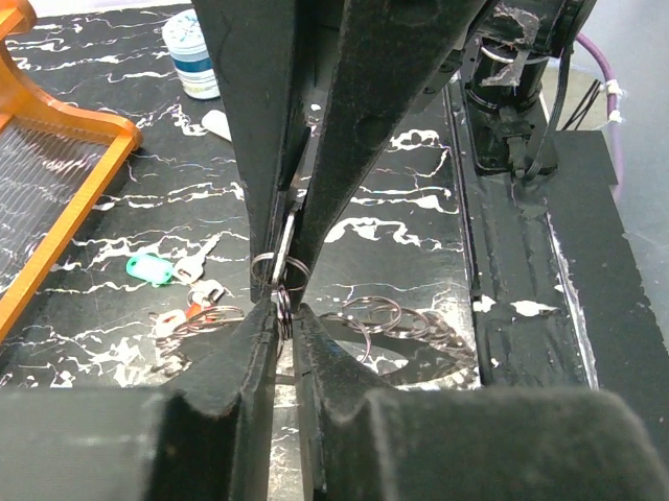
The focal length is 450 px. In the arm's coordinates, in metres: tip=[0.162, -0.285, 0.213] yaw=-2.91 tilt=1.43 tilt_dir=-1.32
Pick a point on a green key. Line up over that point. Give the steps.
Green key: pixel (150, 268)
Spot straight below the gripper: (283, 308)
Gap right in the picture ≈ -0.147 m
Gap up in the picture ≈ 0.136 m
Picture right, in the arm's axes = (cos(yaw), sin(yaw)) = (cos(-2.91), sin(-2.91)) = (-0.973, -0.230)
Picture up, in the arm's axes = (-sin(yaw), cos(yaw)) = (0.230, -0.973)
Move = gap right · picture right + gap up · picture up = -0.147 · (-0.973, -0.230) + 0.136 · (0.230, -0.973) = (0.174, -0.099) m
Target = tip + move = (0.162, -0.285) + (0.174, -0.099) = (0.336, -0.384) m
Distance to move = √(0.174² + (-0.099)²) = 0.200 m
Lined up before moving (within 0.02 m)? 0.200 ≥ 0.02, so no
